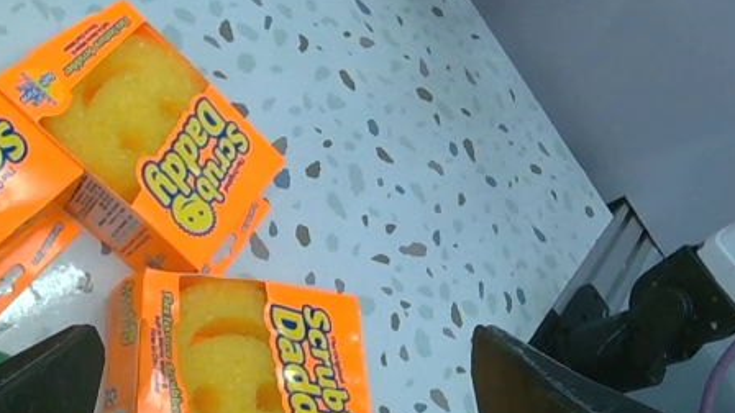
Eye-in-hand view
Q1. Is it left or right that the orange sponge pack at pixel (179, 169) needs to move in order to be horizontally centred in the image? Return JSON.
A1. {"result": "right"}

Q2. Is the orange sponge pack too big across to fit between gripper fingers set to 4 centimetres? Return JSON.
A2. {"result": true}

